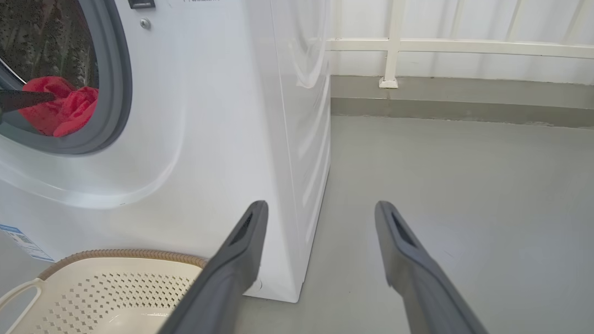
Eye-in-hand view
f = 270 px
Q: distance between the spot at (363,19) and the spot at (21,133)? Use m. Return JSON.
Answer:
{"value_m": 0.987}
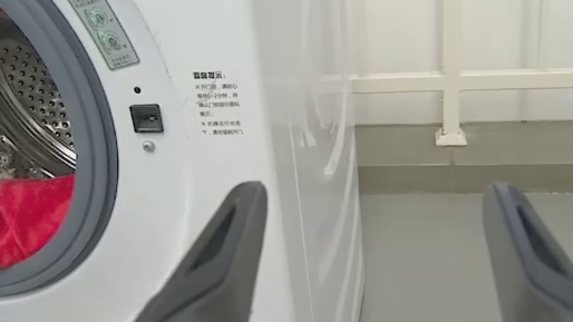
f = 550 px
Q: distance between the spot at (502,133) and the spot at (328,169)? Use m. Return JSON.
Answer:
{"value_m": 0.840}
